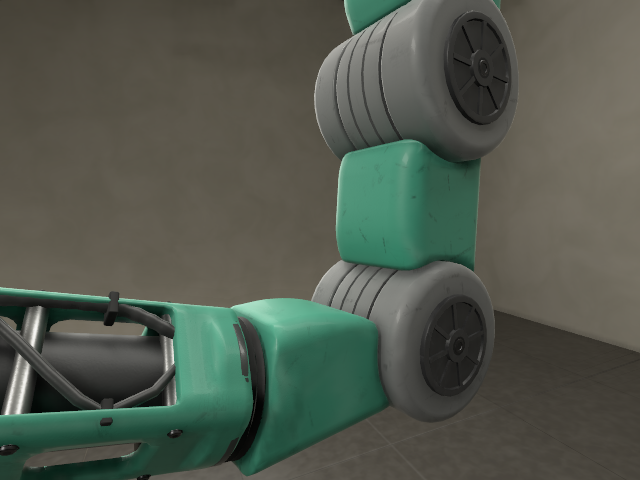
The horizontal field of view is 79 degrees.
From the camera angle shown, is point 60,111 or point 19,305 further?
point 60,111

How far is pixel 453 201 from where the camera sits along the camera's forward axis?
0.804ft

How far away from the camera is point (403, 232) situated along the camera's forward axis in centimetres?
22.8

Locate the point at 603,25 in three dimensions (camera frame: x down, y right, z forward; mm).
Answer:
(-1271, 1680, 2300)

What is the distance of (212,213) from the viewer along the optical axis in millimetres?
3460

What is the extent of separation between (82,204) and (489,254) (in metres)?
3.359

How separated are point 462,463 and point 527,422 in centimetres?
43.4

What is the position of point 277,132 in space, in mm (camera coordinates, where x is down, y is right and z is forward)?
(-1005, -398, 3630)

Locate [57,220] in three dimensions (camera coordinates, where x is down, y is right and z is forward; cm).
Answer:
(-15.2, -204.8, 302.8)

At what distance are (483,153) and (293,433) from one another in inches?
7.66

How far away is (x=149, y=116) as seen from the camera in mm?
3220

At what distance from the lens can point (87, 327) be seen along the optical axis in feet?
10.346

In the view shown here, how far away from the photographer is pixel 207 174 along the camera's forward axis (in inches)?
134.72

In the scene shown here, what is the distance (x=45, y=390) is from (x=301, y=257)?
3661mm

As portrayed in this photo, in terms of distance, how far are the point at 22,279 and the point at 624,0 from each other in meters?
4.390

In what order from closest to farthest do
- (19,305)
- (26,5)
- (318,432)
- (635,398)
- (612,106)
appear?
1. (19,305)
2. (318,432)
3. (635,398)
4. (612,106)
5. (26,5)

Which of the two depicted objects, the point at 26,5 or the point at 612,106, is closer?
the point at 612,106

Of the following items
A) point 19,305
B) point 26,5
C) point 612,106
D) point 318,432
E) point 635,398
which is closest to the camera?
point 19,305

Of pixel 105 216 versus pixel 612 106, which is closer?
pixel 612 106

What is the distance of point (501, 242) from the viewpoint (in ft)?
10.391

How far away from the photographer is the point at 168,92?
3262mm

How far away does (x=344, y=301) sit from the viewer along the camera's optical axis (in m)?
0.254

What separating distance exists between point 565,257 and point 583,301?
0.308 metres
